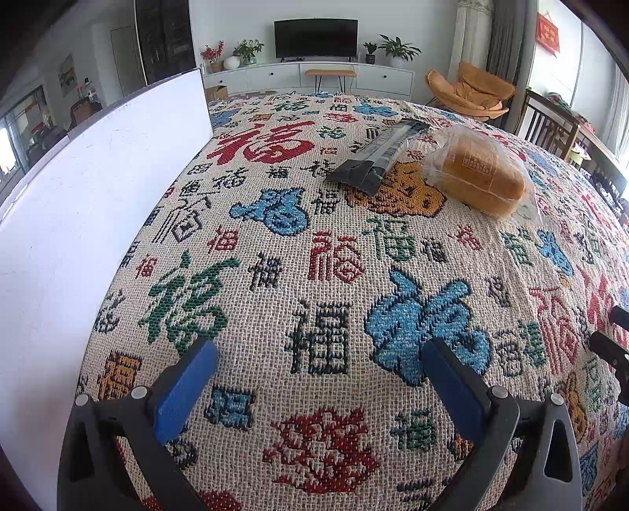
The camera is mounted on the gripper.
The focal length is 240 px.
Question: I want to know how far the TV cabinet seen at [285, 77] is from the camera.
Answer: around 193 centimeters

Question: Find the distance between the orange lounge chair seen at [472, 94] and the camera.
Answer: around 131 centimeters

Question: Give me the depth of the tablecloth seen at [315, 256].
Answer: around 14 centimeters

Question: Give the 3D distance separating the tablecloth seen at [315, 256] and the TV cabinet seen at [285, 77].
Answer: around 272 centimeters

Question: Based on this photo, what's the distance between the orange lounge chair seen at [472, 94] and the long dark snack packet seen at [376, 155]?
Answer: around 216 centimeters

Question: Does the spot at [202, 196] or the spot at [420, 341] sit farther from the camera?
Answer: the spot at [202, 196]

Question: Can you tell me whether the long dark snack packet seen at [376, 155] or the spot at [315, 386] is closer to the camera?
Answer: the spot at [315, 386]

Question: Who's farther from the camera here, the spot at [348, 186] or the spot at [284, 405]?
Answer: the spot at [348, 186]

